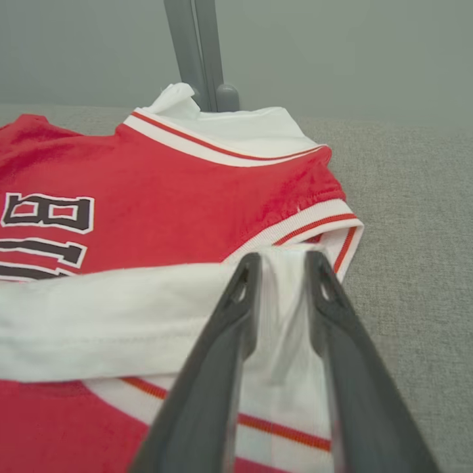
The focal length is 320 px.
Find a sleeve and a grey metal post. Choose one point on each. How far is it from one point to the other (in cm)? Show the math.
Sleeve: pixel (114, 316), depth ≈ 12.3 cm
Grey metal post: pixel (196, 52), depth ≈ 47.3 cm
Gap in the image plane ≈ 30.3 cm
Depth gap = 47.3 - 12.3 = 35.0 cm
Distance = √(gap in the image plane² + depth gap²) = √(30.3² + 35.0²) = 46.3 cm
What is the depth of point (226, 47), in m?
0.468
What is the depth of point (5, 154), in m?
0.192
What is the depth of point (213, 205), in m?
0.191
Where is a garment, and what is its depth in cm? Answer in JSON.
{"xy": [114, 171], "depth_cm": 19.8}
